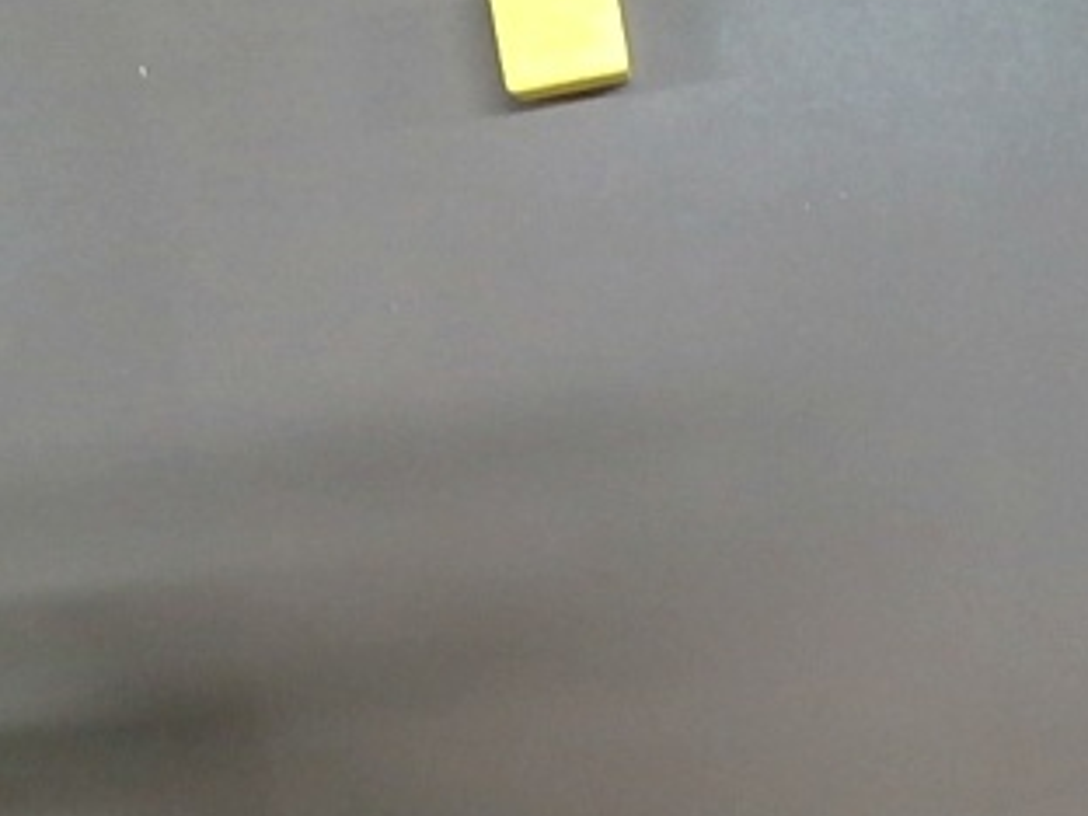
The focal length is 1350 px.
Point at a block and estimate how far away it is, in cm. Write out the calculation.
Position in the image: (556, 1)
Endpoints: (495, 36), (618, 11)
Apparent span = √((618 − 495)² + (36 − 11)²) = 126 px
Real span ≈ 5.0 cm
Depth = focal length × real span ÷ apparent span = 1350 × 5.0 ÷ 126 = 53.6 cm
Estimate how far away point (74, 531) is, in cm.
63.7
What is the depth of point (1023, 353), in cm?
59.9
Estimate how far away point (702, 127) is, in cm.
58.5
